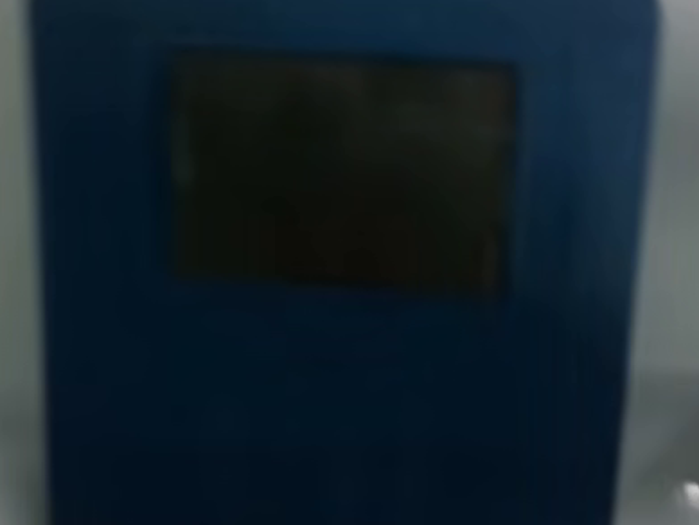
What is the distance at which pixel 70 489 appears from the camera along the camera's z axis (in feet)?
0.340

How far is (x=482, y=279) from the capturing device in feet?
0.321

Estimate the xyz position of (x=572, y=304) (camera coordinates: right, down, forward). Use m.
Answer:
(0.020, 0.004, 0.098)

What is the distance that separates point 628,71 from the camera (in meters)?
0.094

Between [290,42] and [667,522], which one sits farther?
[667,522]

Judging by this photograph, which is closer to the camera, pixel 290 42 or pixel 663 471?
pixel 290 42

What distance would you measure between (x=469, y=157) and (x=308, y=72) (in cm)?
1.6

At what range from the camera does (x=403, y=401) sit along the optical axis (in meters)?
0.101

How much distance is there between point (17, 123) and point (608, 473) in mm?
75

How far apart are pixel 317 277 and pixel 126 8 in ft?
0.095

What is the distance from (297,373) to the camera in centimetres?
10.0

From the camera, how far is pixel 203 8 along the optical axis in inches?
3.66

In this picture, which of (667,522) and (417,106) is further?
(667,522)

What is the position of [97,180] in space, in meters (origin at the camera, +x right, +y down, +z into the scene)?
(-0.023, -0.007, 0.097)

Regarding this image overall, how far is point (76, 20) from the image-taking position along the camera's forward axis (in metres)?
0.093

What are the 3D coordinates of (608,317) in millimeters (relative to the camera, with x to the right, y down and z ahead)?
(23, 5, 99)

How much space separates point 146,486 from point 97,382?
0.037 feet

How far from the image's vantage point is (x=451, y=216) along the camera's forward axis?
0.096 metres

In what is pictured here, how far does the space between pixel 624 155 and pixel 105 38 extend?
0.152ft

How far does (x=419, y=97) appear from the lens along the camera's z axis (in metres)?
0.094

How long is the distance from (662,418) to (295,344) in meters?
0.050
